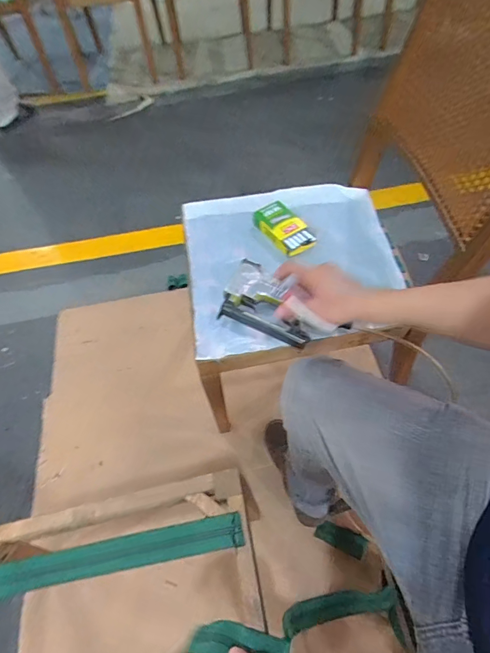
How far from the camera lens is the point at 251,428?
43.53 inches

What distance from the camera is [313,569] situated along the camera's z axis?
2.917 ft

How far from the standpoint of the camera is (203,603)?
85.9cm

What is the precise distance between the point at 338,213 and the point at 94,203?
1265mm

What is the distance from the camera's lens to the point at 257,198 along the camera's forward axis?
93.1 cm

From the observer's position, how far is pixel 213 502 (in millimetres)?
584

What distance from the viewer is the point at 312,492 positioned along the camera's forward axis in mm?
820

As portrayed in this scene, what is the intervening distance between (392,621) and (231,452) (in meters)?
0.506

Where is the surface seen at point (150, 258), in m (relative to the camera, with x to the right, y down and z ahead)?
(-0.358, -0.259, 1.449)

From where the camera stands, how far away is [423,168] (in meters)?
0.682

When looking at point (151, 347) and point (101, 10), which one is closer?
point (151, 347)

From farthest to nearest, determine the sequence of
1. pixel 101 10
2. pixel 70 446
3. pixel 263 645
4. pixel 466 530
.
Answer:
pixel 101 10
pixel 70 446
pixel 263 645
pixel 466 530

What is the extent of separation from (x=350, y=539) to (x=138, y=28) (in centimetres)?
259.4

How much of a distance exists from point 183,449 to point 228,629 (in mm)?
571

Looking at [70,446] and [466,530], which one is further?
[70,446]

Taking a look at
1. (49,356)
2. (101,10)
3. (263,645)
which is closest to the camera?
(263,645)

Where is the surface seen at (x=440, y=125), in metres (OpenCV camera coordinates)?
(0.310, -0.320, 0.607)

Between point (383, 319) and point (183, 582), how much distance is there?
0.780 meters

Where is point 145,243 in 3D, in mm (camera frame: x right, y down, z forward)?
(-397, -333, 1531)

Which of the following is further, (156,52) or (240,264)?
(156,52)

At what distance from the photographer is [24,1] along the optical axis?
6.167ft

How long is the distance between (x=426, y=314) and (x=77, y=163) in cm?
174.8

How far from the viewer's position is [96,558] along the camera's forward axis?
552 mm
